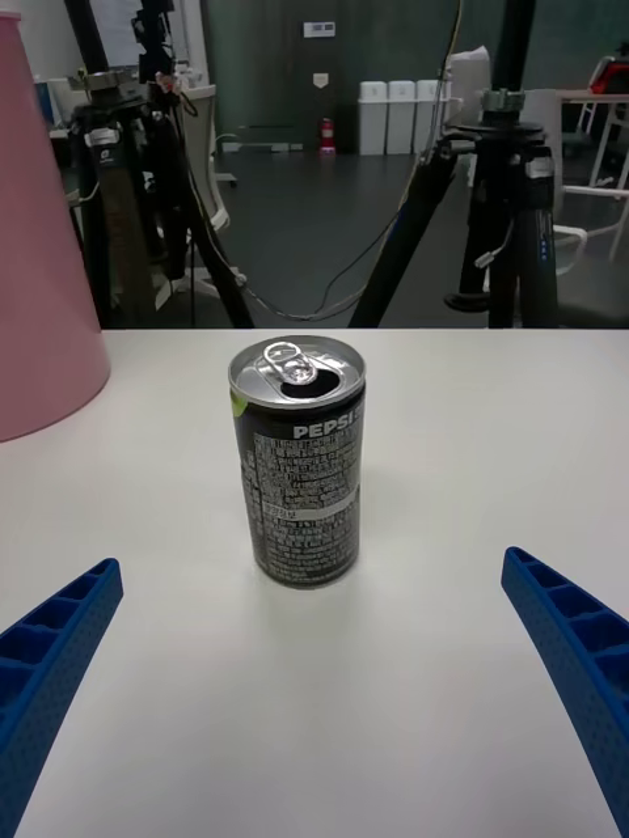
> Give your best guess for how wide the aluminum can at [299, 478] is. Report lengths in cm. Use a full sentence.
Side to side, the width of the aluminum can at [299, 478] is about 4.9 cm.
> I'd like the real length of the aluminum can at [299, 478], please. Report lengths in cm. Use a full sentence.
Based on the photo, the length of the aluminum can at [299, 478] is estimated at 11.4 cm.
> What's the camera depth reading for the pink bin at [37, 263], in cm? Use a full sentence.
The scene depth at the pink bin at [37, 263] is 29.8 cm.
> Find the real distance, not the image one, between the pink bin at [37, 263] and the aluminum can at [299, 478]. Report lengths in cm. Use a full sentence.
The pink bin at [37, 263] and the aluminum can at [299, 478] are 21.9 cm apart.
